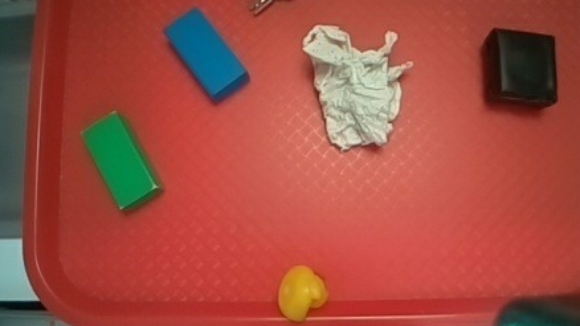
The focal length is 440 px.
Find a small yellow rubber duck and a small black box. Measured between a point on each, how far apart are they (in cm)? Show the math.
Small yellow rubber duck: pixel (302, 292), depth ≈ 26.1 cm
Small black box: pixel (521, 68), depth ≈ 27.3 cm
Gap across the image ≈ 19.6 cm
Depth gap = 27.3 - 26.1 = 1.2 cm
Distance = √(gap across the image² + depth gap²) = √(19.6² + 1.2²) = 19.6 cm
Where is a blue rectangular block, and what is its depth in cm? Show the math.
Pixel: (208, 54)
Edges: (179, 19), (233, 92)
Apparent span = √((233 - 179)² + (92 - 19)²) = 91 px
True span ≈ 6.1 cm
Depth = focal length × true span / apparent span = 440 × 6.1 / 91 = 29.5 cm
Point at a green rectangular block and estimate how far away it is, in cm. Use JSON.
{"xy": [119, 162], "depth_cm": 28.0}
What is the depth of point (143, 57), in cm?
29.4
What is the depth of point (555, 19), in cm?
30.2
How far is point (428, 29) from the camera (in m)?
0.298
